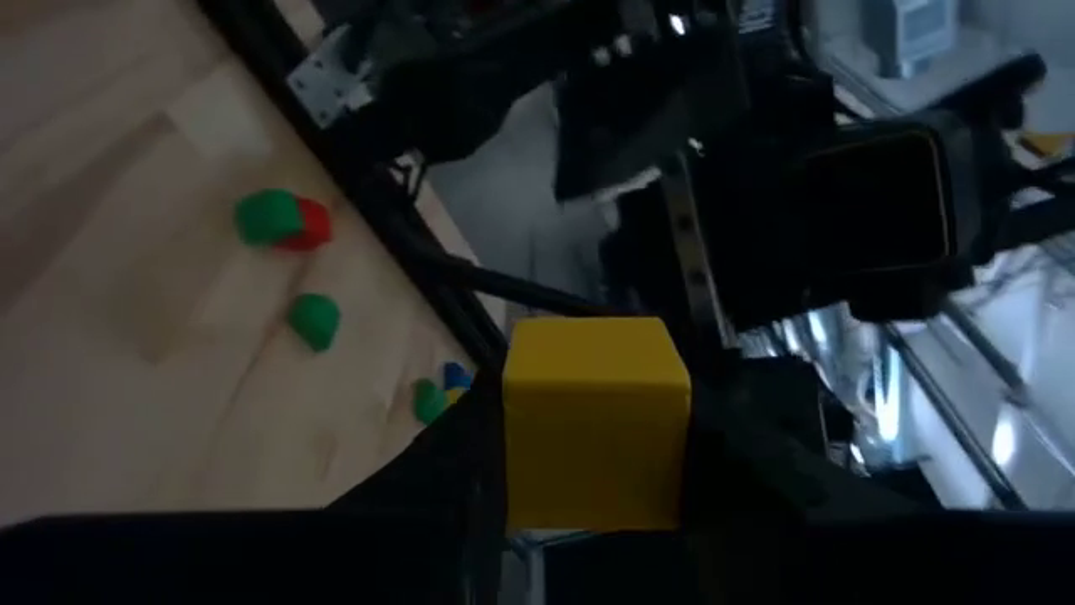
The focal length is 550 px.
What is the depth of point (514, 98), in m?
0.485
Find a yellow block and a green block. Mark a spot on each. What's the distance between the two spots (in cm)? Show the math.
Yellow block: at (595, 372), depth ≈ 9.2 cm
Green block: at (314, 311), depth ≈ 40.9 cm
Offset across the image ≈ 18.0 cm
Depth offset = 40.9 - 9.2 = 31.7 cm
Total distance = sqrt(offset across the image^2 + depth offset^2) = sqrt(18.0^2 + 31.7^2) = 36.5 cm
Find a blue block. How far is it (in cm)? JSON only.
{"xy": [454, 368], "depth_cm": 60.8}
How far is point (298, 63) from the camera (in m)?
0.490
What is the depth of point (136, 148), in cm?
32.7
